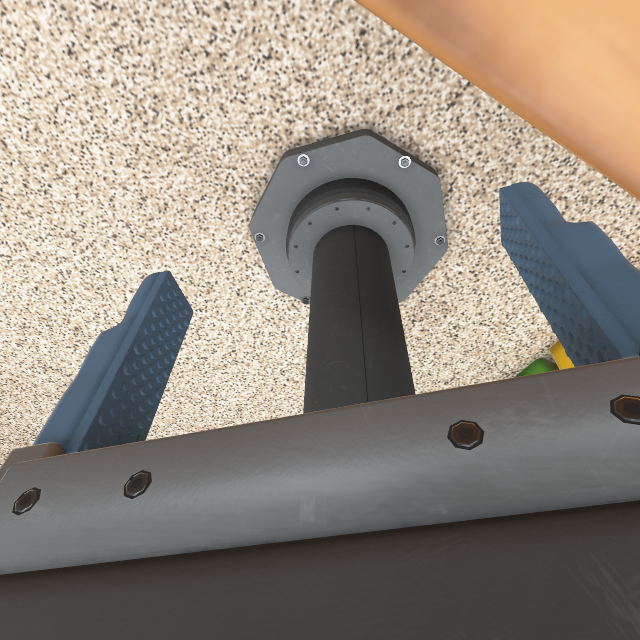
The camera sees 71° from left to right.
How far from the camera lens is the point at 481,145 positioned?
975mm

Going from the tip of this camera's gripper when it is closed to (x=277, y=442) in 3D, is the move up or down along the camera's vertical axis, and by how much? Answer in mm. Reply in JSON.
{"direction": "down", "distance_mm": 41}

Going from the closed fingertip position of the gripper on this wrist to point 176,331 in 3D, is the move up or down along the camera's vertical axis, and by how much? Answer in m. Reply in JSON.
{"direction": "down", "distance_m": 0.026}

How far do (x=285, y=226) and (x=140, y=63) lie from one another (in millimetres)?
432

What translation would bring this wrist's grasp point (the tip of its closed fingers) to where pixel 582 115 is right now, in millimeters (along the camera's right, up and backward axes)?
(117, 72, -52)

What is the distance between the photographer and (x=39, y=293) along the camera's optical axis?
1256 mm

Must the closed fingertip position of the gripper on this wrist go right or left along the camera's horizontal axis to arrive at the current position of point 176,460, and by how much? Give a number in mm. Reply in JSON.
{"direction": "left", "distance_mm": 27}

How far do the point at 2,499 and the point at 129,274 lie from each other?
123.2 centimetres

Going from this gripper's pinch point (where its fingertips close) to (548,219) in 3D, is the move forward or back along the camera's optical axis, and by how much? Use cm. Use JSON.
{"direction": "back", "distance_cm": 3.7}

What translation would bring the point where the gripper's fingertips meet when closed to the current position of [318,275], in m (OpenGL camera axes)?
(-0.006, 0.064, -0.710)

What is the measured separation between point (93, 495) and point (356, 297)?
2.255ft

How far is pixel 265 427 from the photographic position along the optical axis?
0.072m

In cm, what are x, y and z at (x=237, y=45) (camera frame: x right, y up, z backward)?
(-15.9, 52.9, -86.5)

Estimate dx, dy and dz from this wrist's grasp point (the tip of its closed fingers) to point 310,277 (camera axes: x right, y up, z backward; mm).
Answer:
(-25, 76, -881)

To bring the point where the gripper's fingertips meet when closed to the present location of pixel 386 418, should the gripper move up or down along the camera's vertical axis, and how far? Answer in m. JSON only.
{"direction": "down", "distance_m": 0.036}

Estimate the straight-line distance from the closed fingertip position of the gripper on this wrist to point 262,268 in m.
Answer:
1.053

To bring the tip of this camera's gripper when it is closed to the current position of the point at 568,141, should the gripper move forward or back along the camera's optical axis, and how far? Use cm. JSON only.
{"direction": "forward", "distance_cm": 6.1}

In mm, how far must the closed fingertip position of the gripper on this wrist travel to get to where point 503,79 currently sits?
122

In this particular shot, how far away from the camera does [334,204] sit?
0.919 m

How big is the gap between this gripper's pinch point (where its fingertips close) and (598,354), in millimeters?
88
